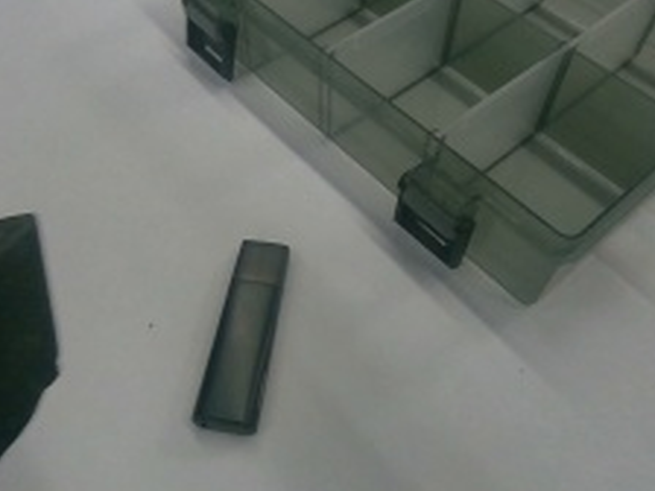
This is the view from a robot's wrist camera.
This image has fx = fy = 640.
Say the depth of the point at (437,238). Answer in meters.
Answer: Roughly 0.199 meters.
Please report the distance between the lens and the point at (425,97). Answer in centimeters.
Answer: Roughly 25.0 centimeters.
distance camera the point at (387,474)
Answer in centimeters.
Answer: Roughly 17.2 centimeters.
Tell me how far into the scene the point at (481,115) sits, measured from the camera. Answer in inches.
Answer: Roughly 7.6 inches.
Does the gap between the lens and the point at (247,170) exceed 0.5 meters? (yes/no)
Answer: No.
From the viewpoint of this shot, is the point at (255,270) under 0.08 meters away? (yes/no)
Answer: No.
